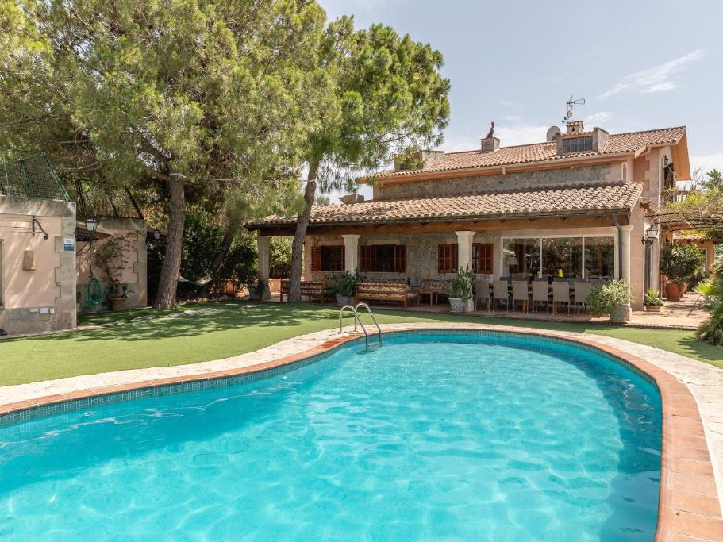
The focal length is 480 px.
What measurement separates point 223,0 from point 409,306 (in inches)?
422

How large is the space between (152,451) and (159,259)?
14.0 metres

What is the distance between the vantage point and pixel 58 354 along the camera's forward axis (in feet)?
28.6

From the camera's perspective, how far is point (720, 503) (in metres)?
3.06

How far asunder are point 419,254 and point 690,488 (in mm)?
15516

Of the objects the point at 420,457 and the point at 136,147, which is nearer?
the point at 420,457

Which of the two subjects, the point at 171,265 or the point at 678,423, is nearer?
the point at 678,423

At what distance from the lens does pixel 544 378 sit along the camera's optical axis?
26.2ft

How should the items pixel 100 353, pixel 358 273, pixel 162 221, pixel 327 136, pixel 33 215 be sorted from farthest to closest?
pixel 162 221 → pixel 358 273 → pixel 327 136 → pixel 33 215 → pixel 100 353

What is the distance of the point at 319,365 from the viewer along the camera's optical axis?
8783mm

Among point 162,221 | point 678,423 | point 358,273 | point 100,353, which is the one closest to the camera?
point 678,423

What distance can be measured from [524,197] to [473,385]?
1009cm

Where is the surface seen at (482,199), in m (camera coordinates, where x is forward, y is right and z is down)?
(16.89, 4.31, -2.53)

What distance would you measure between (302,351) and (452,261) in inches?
398

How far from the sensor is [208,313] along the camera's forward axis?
14906mm

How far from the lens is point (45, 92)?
497 inches

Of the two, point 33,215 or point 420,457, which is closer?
point 420,457

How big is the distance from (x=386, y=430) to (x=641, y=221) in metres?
12.7

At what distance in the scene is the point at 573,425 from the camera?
19.2ft

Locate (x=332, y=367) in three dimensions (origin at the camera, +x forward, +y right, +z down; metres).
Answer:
(8.92, -0.52, 1.78)

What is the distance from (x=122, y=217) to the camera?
647 inches

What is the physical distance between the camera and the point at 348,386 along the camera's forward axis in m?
7.81

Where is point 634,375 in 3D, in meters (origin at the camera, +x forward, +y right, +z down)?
(7.37, 4.27, 1.64)
